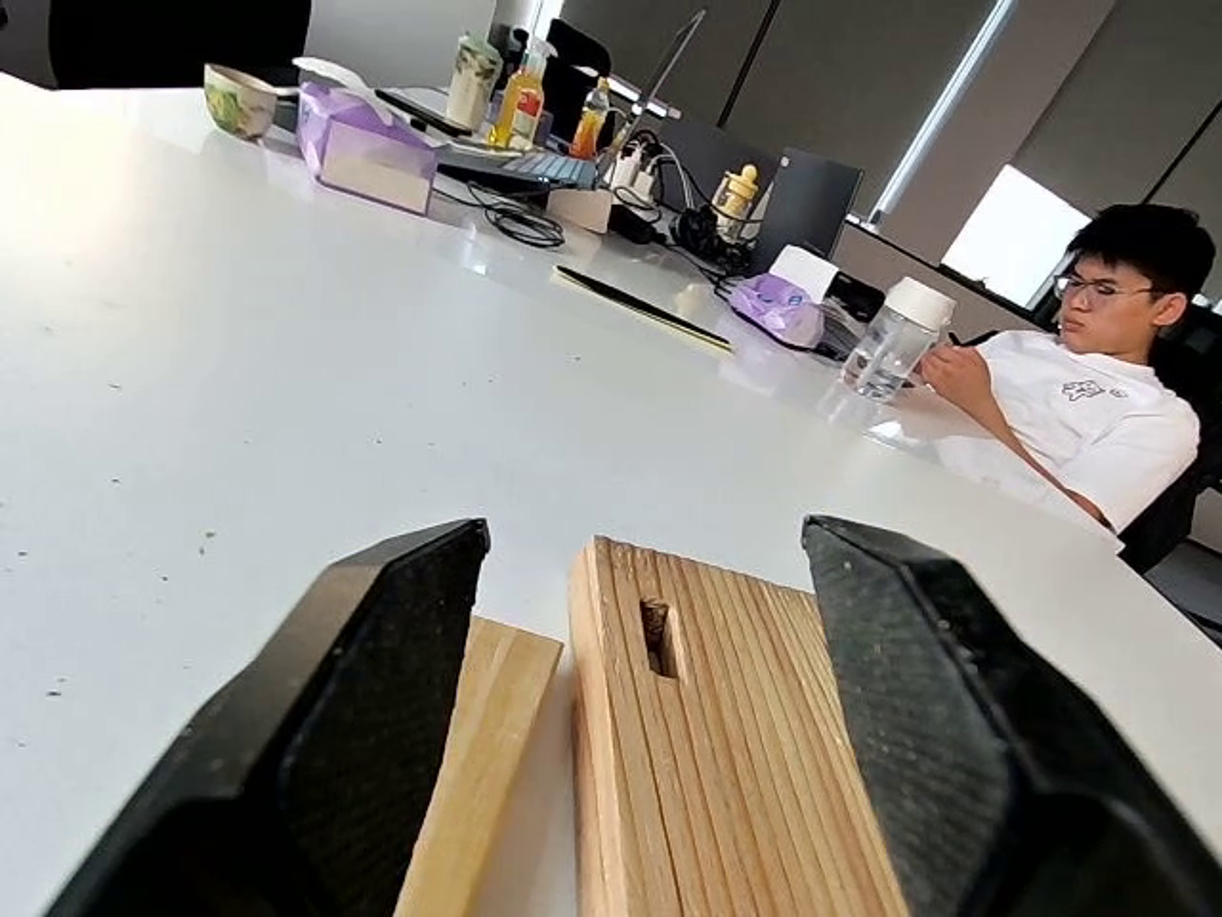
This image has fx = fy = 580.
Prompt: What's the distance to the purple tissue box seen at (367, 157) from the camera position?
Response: 51.4 cm

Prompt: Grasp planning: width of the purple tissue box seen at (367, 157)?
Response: 7.0 cm

